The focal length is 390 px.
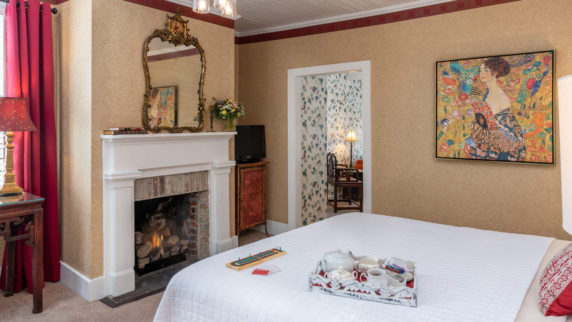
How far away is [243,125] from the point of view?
496 centimetres

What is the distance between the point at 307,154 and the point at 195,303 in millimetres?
3500

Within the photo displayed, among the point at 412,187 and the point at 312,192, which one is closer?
the point at 412,187

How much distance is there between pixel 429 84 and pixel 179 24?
2.53 meters

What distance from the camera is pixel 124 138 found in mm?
3188

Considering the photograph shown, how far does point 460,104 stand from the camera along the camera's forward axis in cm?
372

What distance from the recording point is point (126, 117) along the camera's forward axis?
10.9 ft

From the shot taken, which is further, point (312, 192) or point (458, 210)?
point (312, 192)

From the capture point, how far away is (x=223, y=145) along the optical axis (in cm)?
415

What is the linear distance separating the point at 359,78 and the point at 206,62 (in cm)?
523

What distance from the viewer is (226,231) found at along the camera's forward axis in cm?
418

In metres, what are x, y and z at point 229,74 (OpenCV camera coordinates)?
(-0.62, -0.94, 4.23)

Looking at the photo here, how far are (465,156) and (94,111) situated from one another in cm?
333

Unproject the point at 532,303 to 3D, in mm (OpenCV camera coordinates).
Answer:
(1096, 632, 1727)

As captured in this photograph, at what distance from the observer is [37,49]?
321cm

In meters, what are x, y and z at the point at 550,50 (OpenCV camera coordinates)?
(2.24, -0.94, 3.29)

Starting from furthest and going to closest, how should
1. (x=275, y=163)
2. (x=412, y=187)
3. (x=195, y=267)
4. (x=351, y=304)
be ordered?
1. (x=275, y=163)
2. (x=412, y=187)
3. (x=195, y=267)
4. (x=351, y=304)

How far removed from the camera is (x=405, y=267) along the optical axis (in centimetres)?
202

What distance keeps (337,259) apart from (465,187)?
233 cm

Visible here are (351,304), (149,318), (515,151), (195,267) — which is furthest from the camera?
(515,151)

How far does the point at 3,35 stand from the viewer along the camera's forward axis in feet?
10.7

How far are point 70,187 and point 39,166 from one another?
0.30m
